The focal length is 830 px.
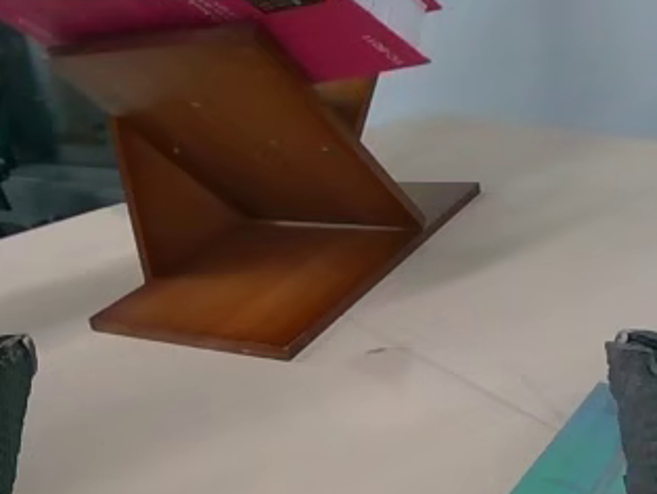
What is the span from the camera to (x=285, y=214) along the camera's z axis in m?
0.648

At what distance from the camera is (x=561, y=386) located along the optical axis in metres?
0.398

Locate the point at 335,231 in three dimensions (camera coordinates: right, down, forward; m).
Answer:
(0.004, -0.011, 0.625)

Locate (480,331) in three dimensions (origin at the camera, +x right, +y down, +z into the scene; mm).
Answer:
(81, 46, 459)

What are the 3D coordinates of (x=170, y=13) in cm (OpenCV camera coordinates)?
(-8.5, -12.5, 44.0)

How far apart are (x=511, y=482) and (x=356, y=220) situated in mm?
310

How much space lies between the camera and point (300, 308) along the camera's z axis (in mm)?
511

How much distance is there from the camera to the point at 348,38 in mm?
431

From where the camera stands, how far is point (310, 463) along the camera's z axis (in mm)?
370

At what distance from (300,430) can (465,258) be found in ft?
0.673

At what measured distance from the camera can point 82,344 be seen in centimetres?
52.9

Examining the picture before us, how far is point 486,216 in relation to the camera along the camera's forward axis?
0.620 meters

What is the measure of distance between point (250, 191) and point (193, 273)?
0.260 feet

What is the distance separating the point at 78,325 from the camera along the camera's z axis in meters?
0.560

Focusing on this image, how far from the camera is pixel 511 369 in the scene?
419 millimetres
